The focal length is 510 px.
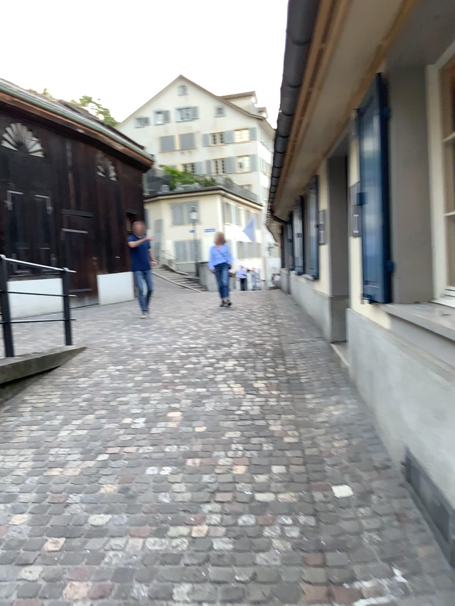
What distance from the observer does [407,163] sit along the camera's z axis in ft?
8.85

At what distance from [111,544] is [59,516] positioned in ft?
1.33

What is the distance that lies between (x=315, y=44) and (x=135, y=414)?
2.79 metres

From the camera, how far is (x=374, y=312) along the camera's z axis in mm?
2926

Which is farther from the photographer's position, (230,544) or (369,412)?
(369,412)

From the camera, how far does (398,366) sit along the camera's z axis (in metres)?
2.55

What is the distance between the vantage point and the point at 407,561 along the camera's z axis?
79.6 inches

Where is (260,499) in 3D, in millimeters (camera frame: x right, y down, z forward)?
(174, 1035, 2580)

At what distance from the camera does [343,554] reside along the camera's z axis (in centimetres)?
213

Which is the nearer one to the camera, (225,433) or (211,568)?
(211,568)

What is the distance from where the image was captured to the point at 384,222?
9.21ft

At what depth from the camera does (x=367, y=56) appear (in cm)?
278

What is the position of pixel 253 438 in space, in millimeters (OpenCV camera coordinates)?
(178, 928, 3318)

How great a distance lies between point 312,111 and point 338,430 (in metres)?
2.34

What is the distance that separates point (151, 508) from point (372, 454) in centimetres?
128

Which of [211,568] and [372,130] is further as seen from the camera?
[372,130]

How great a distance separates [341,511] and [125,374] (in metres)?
2.95

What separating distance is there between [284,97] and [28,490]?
10.5ft

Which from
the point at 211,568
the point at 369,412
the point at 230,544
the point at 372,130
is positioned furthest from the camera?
the point at 369,412

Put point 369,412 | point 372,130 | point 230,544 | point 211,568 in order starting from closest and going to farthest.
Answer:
point 211,568, point 230,544, point 372,130, point 369,412

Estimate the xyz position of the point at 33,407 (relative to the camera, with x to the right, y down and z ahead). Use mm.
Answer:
(-1573, 903, 4125)

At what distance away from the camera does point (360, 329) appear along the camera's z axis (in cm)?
358

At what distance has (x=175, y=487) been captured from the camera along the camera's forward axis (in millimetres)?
2742
